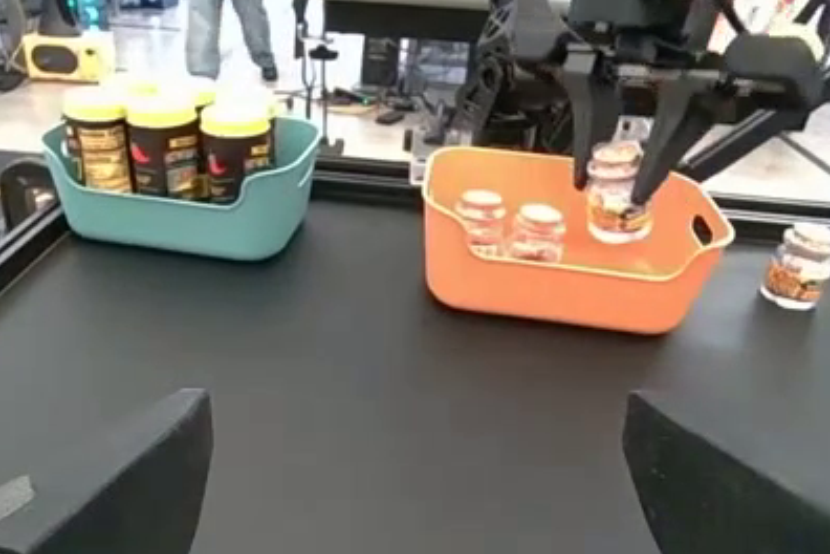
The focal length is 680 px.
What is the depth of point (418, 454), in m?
0.367
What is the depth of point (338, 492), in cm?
34.0
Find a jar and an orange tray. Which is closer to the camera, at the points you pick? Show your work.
Jar: pixel (803, 261), depth ≈ 50.6 cm
Orange tray: pixel (627, 286), depth ≈ 45.0 cm
Compare the depths: 45.0 < 50.6
Closer to the camera: orange tray
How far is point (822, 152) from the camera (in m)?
3.270
